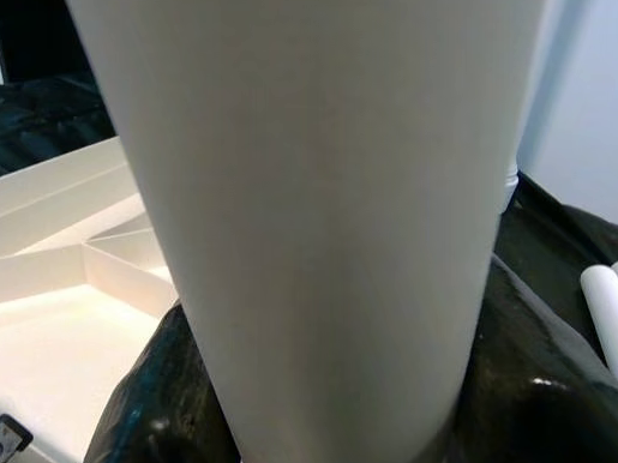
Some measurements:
**Distance of the spot at pixel <496, 388> from the lens? Roughly is fine.**
0.06 meters.

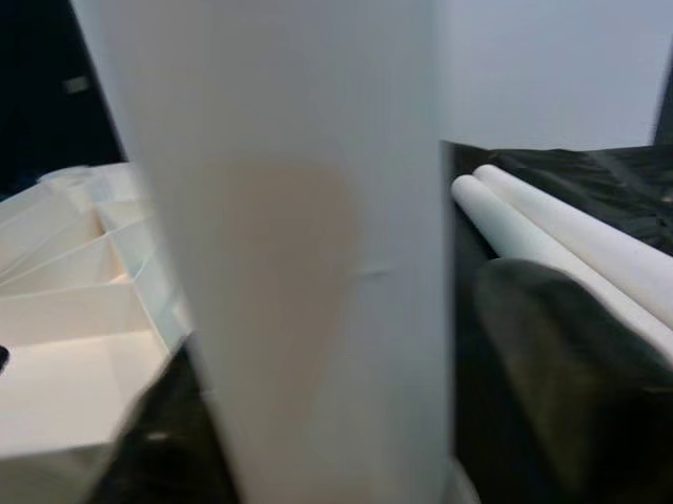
**Distance of the spot at pixel <566, 342> from the lens? Roughly is fine.**
0.06 meters.

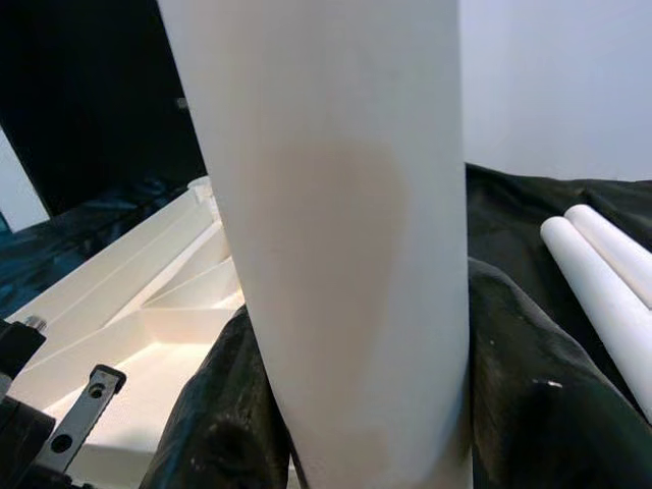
**Distance of the spot at pixel <469, 474> from the lens? Roughly is fine.**
0.07 meters.

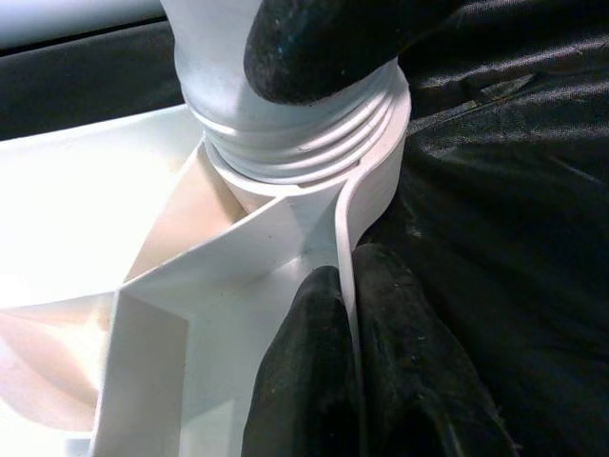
**Distance of the spot at pixel <262, 294> from the lens? Roughly is fine.**
0.13 meters.

